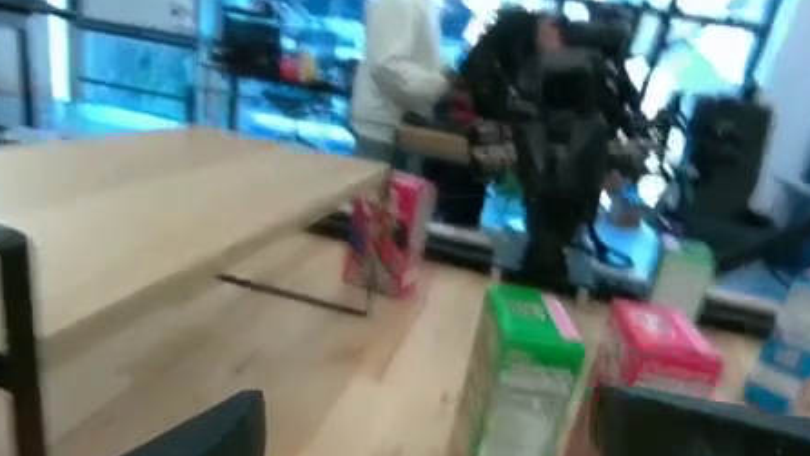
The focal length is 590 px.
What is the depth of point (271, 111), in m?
4.534
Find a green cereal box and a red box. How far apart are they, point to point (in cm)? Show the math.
Green cereal box: at (525, 362), depth ~ 30.4 cm
Red box: at (389, 222), depth ~ 60.7 cm
Offset across the image ~ 13.5 cm
Depth offset = 60.7 - 30.4 = 30.3 cm
Total distance = sqrt(offset across the image**2 + depth offset**2) = sqrt(13.5**2 + 30.3**2) = 33.2 cm
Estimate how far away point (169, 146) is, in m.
0.449
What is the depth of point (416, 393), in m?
0.473
